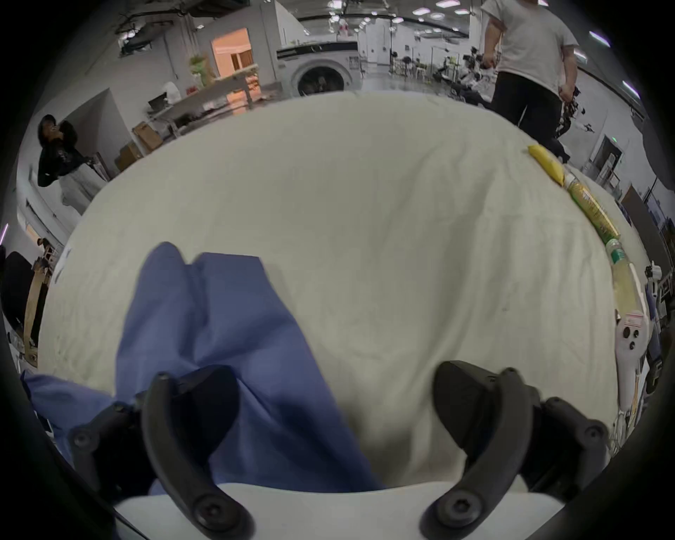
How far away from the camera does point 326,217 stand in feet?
0.530

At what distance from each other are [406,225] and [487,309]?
0.291 feet

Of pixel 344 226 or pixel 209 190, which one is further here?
pixel 209 190

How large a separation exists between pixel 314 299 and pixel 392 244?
2.74 inches

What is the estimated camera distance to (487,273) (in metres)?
0.124

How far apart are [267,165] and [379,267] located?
196 mm

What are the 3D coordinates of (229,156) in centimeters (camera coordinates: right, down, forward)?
(-17.3, -18.2, 25.5)

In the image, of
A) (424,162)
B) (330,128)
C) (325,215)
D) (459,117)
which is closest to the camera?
(325,215)

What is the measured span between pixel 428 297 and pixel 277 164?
0.223 m

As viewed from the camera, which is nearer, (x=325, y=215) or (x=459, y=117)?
(x=325, y=215)

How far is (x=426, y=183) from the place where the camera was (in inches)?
7.04

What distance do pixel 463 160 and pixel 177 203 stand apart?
393 mm

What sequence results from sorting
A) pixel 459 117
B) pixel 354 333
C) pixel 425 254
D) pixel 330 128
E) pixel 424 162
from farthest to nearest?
pixel 459 117 > pixel 330 128 > pixel 424 162 > pixel 425 254 > pixel 354 333

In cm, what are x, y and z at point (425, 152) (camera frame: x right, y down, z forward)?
(11.4, -15.4, 21.4)

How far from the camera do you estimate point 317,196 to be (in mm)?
176

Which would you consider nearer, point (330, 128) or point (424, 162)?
point (424, 162)

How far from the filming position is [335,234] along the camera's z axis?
5.97 inches

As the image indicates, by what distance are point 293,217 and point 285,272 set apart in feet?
0.178

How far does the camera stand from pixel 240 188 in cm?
19.9

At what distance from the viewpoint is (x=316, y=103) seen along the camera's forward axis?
38.2cm

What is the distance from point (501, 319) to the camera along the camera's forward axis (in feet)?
0.347

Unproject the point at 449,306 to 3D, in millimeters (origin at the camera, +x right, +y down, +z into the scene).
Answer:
(72, 23, 115)

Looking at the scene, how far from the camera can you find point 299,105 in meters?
0.386
